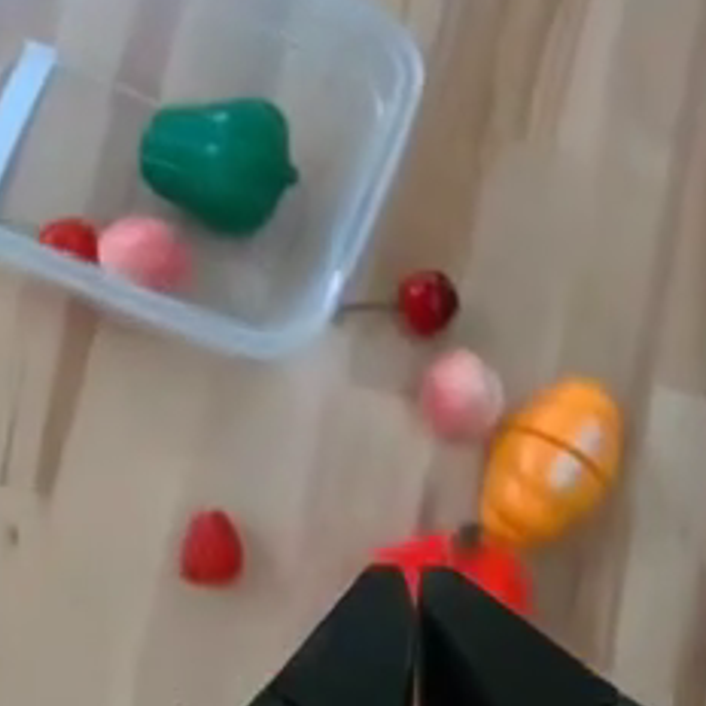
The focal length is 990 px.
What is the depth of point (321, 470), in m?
0.38
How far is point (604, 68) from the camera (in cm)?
42.1
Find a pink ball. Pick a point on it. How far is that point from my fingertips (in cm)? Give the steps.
Where the fingertips would meet: pixel (429, 618), depth ≈ 11.0 cm
Pink ball: pixel (144, 254), depth ≈ 34.8 cm
Forward = object depth - fingertip depth = 34.8 - 11.0 = 23.8 cm
Right of the fingertips ≈ -7.8 cm
Down from the fingertips ≈ -8.7 cm
Distance = sqrt(forward^2 + right^2 + down^2) = sqrt(23.8^2 + (-7.8)^2 + (-8.7)^2) = 26.5 cm
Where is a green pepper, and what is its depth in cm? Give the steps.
Position in the image: (220, 174)
Opposite edges: (145, 176), (287, 161)
Apparent span = sqrt((287 - 145)^2 + (176 - 161)^2) = 143 px
Actual span ≈ 5.2 cm
Distance from the camera = focal length * actual span / apparent span = 990 * 5.2 / 143 = 36.0 cm
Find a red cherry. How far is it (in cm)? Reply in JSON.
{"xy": [430, 299], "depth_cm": 37.5}
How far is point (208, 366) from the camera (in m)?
0.37
